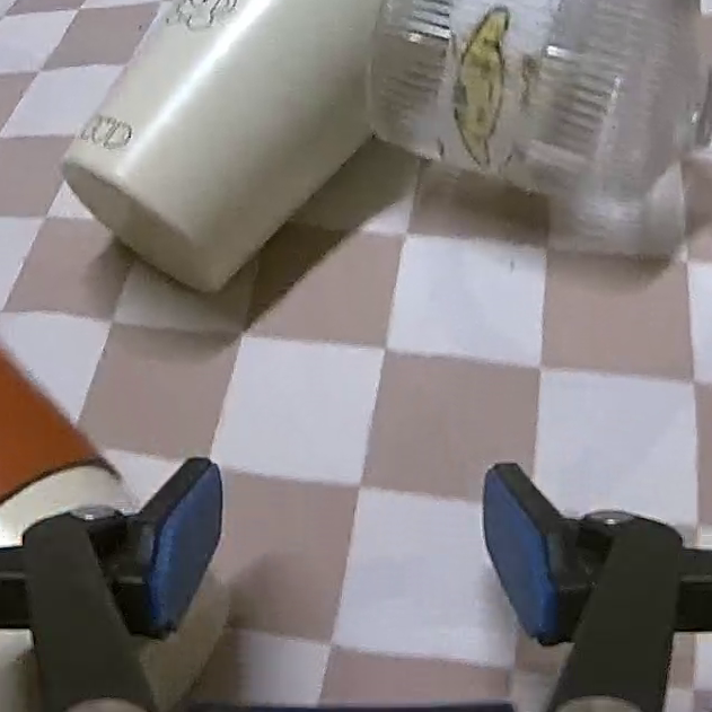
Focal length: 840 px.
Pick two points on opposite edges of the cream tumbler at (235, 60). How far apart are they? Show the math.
Actual size ~ 6.5 cm
Edges: (167, 11), (357, 147)
Size in the image = sqrt((357 - 167)**2 + (147 - 11)**2) = 234 px
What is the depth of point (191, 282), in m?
0.23
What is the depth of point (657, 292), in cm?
22.1
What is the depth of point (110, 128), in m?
0.20
